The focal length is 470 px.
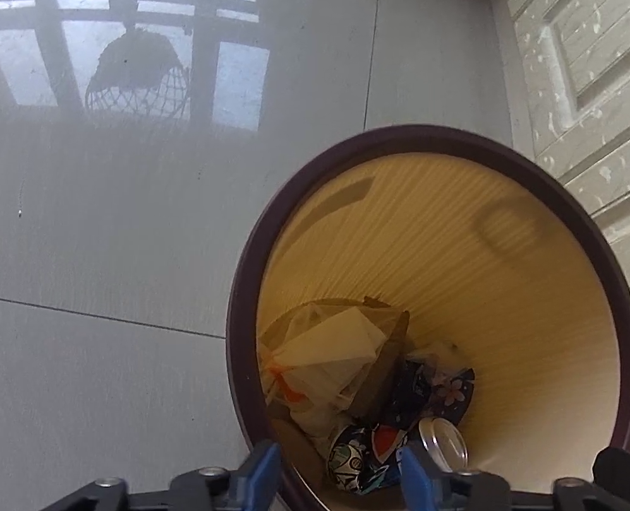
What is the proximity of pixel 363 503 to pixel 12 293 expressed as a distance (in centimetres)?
39.1

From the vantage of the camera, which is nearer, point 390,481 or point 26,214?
point 390,481

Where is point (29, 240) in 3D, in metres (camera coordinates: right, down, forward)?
(-0.300, -0.029, 0.433)

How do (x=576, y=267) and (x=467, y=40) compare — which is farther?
(x=467, y=40)

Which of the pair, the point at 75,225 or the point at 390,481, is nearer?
the point at 390,481

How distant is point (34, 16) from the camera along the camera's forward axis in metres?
0.55

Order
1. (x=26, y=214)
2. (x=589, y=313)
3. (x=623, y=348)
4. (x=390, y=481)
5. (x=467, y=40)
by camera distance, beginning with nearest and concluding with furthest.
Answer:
1. (x=623, y=348)
2. (x=589, y=313)
3. (x=390, y=481)
4. (x=26, y=214)
5. (x=467, y=40)

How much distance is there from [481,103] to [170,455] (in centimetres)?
62.0

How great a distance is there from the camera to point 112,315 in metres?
0.43

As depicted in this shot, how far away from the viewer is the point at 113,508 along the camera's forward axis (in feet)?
0.25

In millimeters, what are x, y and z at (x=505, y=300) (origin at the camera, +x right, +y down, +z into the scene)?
(146, 31, 340)

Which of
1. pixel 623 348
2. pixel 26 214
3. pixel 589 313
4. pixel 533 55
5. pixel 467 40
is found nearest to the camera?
pixel 623 348

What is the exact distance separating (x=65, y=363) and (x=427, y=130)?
14.69 inches

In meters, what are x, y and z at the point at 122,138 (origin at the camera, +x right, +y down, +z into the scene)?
(-0.219, -0.141, 0.500)

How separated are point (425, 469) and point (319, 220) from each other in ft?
0.63

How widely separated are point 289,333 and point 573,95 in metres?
0.42

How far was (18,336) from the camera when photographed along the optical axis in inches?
15.58

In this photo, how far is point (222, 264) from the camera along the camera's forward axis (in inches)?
18.51

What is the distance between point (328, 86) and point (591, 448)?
1.690 feet

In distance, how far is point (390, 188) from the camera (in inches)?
11.50

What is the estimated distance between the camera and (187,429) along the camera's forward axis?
0.40 meters

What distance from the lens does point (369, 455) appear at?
34.1cm

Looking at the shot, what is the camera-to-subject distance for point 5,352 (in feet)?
1.27
